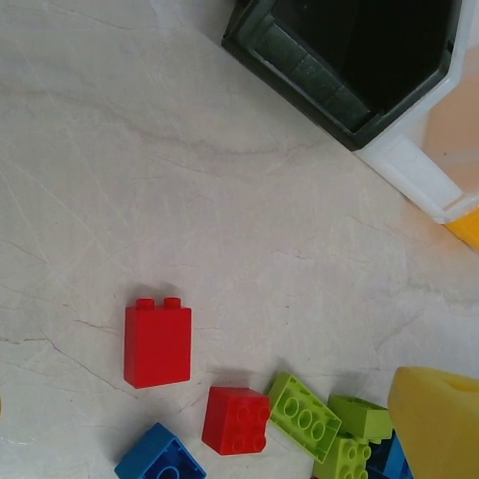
(1) The arm nudges the tall red brick at (158,343) directly toward the square red brick at (236,419). In which image direction does the tall red brick at (158,343) move, left or right?
Solution: right
(2) Approaching the tall red brick at (158,343) to sweep it apart from the square red brick at (236,419): come at it from the left or right, in camera terms?
Solution: right
(3) If the photo were flipped upside down, which of the square red brick at (236,419) or the tall red brick at (158,343) would end up nearer the bottom edge?
Solution: the tall red brick
